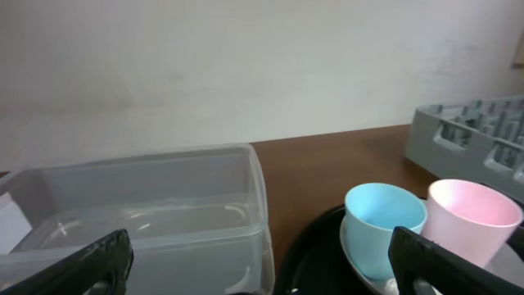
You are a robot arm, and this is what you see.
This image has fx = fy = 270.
Q1. Quick one: is the pink cup at (453, 228) leftward of the tool tip? Return a boolean.
A1. false

Q2. State the lateral offset of the blue cup at (385, 207) with respect to the gripper tips. Tell me briefly.
A2. 144 mm right, approximately.

Q3. How much more forward travel do the fingers need to be level with the pink cup at (453, 228)? Tell me briefly.
A3. 130 mm along the approach axis.

Q4. How far away along the pointing direction is the blue cup at (385, 207) from the gripper fingertips? Tell me briefly.
A4. Roughly 178 mm.

